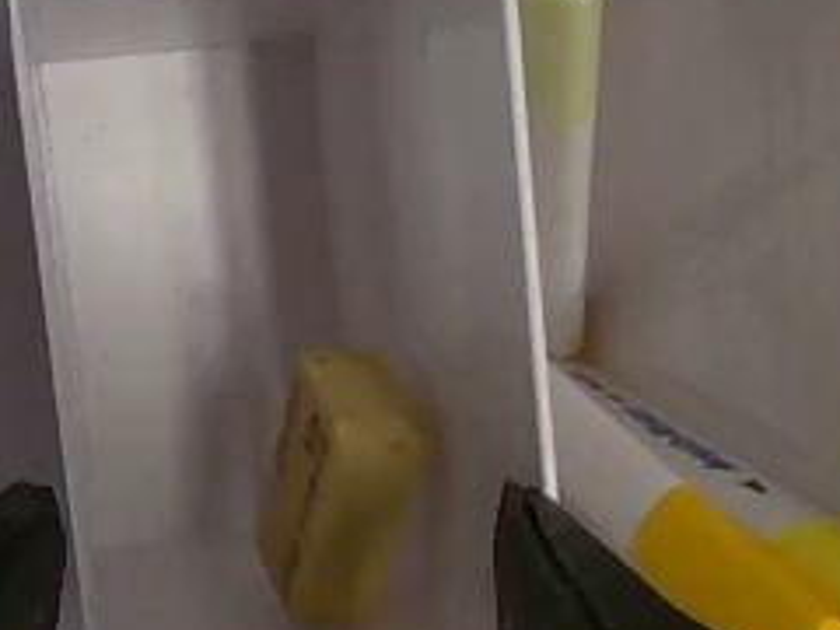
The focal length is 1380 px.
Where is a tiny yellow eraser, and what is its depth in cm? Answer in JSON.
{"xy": [351, 446], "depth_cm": 17.4}
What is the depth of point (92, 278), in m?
0.25
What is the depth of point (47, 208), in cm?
16.4
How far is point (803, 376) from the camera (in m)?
0.17
